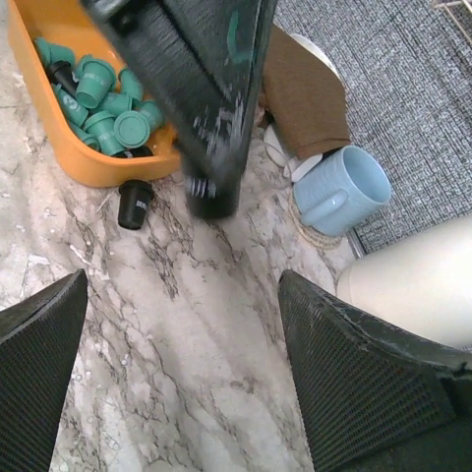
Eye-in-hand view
[request] Looking at a transparency of this image from its reverse side, is the orange basket at [61, 22] to the right or left?
[reply] right
[request] A puck slides from the blue mug horizontally toward the right border of the image. Will it go over the image's central vertical line?
[reply] no
